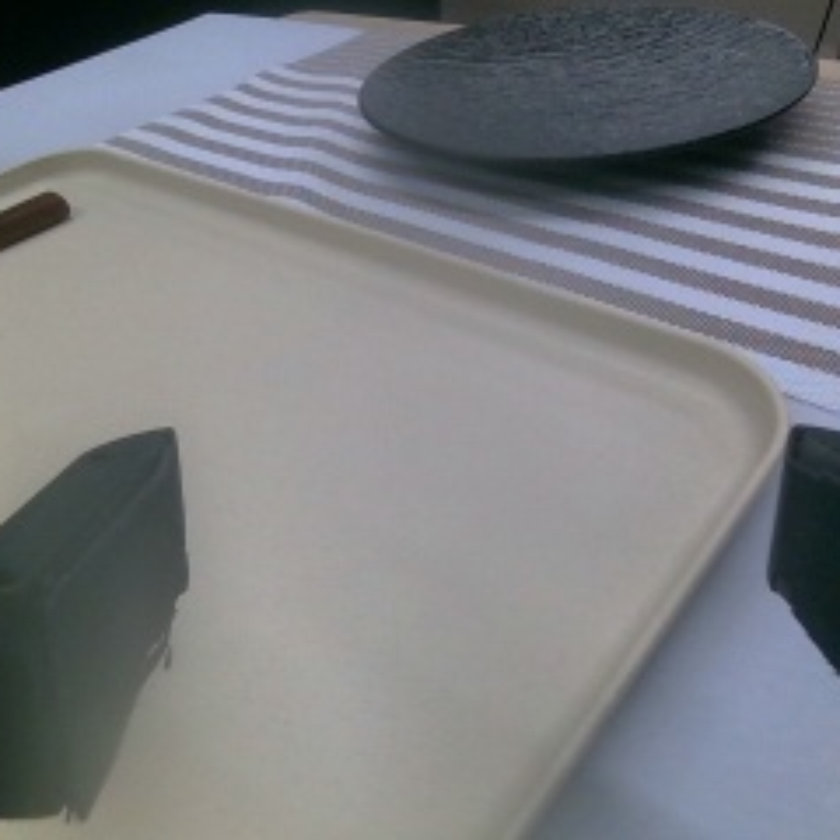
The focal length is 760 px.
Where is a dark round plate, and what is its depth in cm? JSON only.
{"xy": [572, 85], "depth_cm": 38.2}
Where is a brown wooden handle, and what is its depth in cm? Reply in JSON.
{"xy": [40, 211], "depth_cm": 34.0}
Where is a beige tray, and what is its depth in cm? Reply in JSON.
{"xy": [477, 456], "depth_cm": 19.7}
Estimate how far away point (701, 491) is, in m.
0.178
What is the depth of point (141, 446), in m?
0.090
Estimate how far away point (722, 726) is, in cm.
14.0
